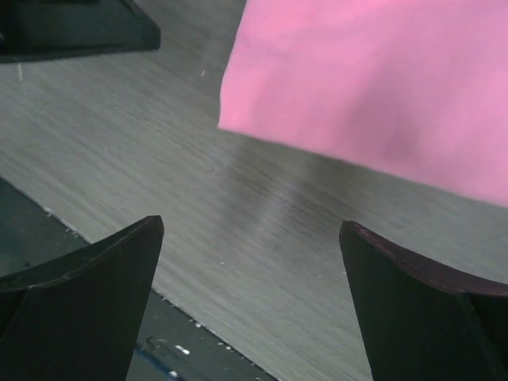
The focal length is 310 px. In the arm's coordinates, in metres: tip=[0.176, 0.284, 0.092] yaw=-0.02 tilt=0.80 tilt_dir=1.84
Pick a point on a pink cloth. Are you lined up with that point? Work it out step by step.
Pink cloth: at (390, 86)
Going straight down, the gripper lands at: (281, 203)
Offset right in the image ≈ 0.066 m
Offset up in the image ≈ 0.072 m
Image right, in the arm's axes = (cos(yaw), sin(yaw)) = (cos(-0.02), sin(-0.02)) = (1.000, -0.020)
Image up, in the arm's axes = (-sin(yaw), cos(yaw)) = (0.020, 1.000)
Move = offset right * image right + offset up * image up = 0.066 * (1.000, -0.020) + 0.072 * (0.020, 1.000) = (0.067, 0.071) m
New position = tip + move = (0.176, 0.284) + (0.067, 0.071) = (0.243, 0.355) m
Distance to move = sqrt(0.067^2 + 0.071^2) = 0.098 m
Lined up (within 0.02 m)? 0.098 >= 0.02, so no
